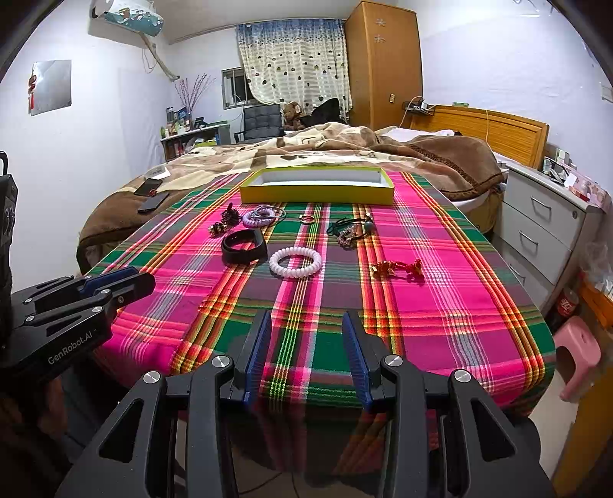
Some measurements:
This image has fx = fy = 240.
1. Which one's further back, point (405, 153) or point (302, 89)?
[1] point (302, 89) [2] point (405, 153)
1
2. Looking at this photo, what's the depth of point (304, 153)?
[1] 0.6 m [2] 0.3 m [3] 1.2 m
3
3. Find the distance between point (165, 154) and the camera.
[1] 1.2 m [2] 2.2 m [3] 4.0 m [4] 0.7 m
2
